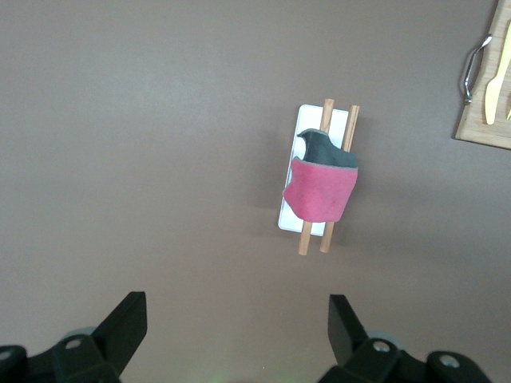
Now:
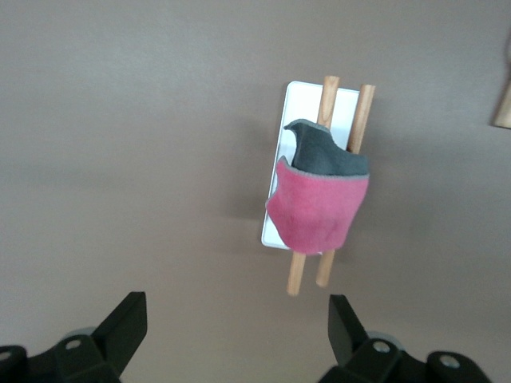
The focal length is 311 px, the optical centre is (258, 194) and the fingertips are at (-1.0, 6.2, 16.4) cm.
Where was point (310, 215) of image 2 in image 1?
[315, 193]
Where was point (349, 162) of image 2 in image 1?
[342, 156]
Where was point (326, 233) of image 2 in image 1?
[326, 207]
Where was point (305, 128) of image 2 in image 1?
[311, 134]
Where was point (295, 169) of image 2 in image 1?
[305, 161]
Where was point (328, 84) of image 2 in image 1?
[327, 104]
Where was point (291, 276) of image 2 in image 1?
[301, 240]
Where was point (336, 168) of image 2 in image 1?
[333, 161]
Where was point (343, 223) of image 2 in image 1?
[339, 202]
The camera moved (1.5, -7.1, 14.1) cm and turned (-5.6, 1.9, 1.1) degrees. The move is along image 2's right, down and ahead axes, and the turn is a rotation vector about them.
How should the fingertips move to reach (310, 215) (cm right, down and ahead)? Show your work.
Match in image 1: (315, 193)
Lens distortion: small
Corrected for the turn = (315, 193) rotated by (5.6, -1.9, -1.1) degrees = (304, 162)
Parallax in y = 162 - 215 = -53 px
Pixels from centre = 162 - 194 = -32 px
Depth = (focal length * move down - pixels from centre * move ahead) / parallax = (311 * (-7.1) - (-32) * 14.1) / (-53) = (-2208.1 - (-451.2)) / (-53) = -1756.9 / (-53) = 33.1 cm
Right of the camera ≈ 5.7 cm
Down from the camera ≈ 2.2 cm
Offset = (right, down, depth) - fingertips = (5.7, 2.2, 33.1) - (-1.0, 6.2, 16.4) = (6.7, -4.0, 16.7) cm
Between the fingers? no
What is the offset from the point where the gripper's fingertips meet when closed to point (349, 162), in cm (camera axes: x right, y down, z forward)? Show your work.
Match in image 1: (342, 156)
Lens distortion: small
Corrected for the turn = (342, 156) rotated by (5.6, -1.9, -1.1) degrees = (331, 124)
Parallax in y = 124 - 162 = -38 px
Pixels from centre = 124 - 194 = -70 px
Depth = (focal length * move down - pixels from centre * move ahead) / parallax = (311 * (-7.1) - (-70) * 14.1) / (-38) = (-2208.1 - (-987)) / (-38) = -1221.1 / (-38) = 32.1 cm
Right of the camera = (x - centre x) * depth / focal length = (349 - 258) * 32.1 / 311 = 9.4 cm
Down from the camera = (y - centre y) * depth / focal length = (162 - 194) * 32.1 / 311 = -3.3 cm
Offset = (right, down, depth) - fingertips = (9.4, -3.3, 32.1) - (-1.0, 6.2, 16.4) = (10.4, -9.5, 15.7) cm
Between the fingers? no
